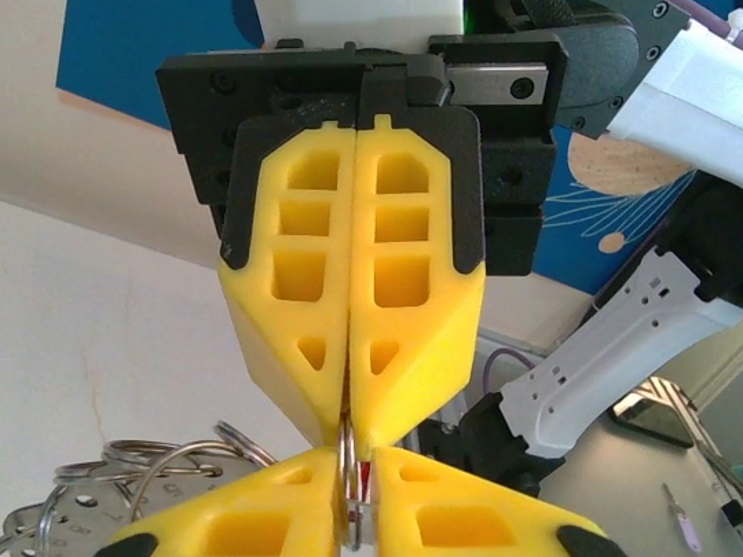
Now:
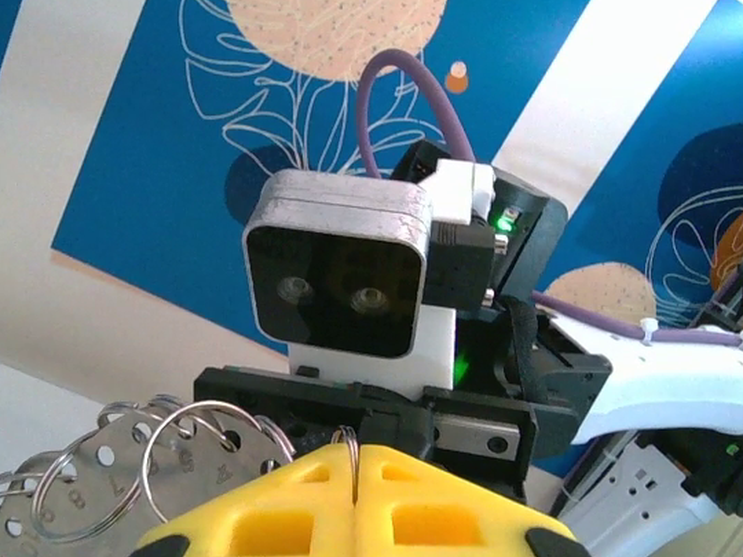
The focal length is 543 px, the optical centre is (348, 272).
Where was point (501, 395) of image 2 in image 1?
moved
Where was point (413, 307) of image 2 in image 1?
moved
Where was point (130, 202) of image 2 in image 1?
[130, 28]
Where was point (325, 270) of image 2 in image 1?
moved
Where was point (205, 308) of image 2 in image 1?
hidden
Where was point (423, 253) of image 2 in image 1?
moved
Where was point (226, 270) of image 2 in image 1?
hidden
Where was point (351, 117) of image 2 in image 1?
out of view
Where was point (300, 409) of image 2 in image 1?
moved
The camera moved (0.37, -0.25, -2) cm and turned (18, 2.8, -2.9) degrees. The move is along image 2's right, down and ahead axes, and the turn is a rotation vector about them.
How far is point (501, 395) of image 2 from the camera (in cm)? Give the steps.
Match in image 1: it moved, so can't triangulate
Depth by eye ≈ 24.3 cm
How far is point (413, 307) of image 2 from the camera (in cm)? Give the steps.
Match in image 1: it moved, so can't triangulate
Depth by eye ≈ 13.3 cm
